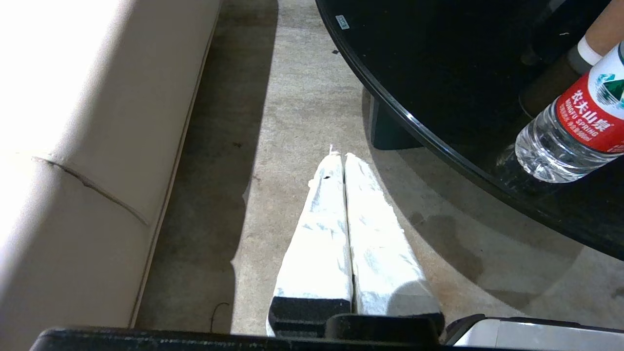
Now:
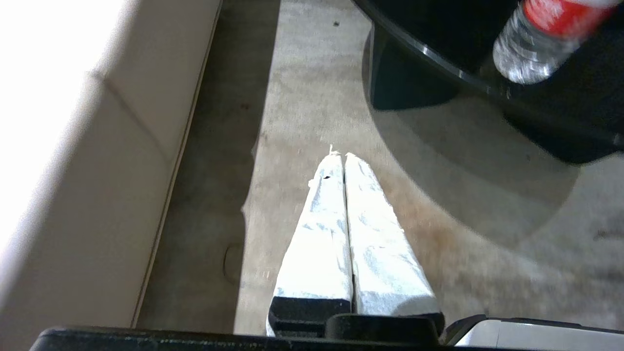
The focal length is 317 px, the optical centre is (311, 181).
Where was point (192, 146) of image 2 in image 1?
[179, 189]
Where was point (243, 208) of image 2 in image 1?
[233, 262]
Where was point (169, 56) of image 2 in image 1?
[148, 114]
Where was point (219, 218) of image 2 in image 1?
[207, 272]
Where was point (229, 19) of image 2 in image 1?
[222, 46]
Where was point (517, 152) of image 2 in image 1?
hidden
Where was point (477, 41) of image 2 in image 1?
[495, 127]
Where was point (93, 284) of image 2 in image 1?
out of view
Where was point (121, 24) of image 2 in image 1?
[84, 100]
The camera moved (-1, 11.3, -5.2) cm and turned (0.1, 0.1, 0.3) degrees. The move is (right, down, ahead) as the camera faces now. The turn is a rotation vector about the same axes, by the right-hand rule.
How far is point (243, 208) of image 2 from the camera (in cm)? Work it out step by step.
Match in image 1: (233, 262)
Lens distortion: small
With the camera's turn undone = (233, 262) rotated by (-0.1, -0.1, -0.3) degrees = (233, 263)
Parallax in y = 263 - 208 = 55 px
Pixels from centre = 263 - 181 = 82 px
Depth = (focal length * move down - pixels from centre * move ahead) / parallax = (317 * 11.3 - 82 * (-5.2)) / 55 = (3582.1 - (-426.4)) / 55 = 4008.5 / 55 = 72.9 cm
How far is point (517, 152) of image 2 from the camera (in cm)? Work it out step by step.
Match in image 1: hidden, so can't triangulate
Estimated depth ≈ 81.6 cm
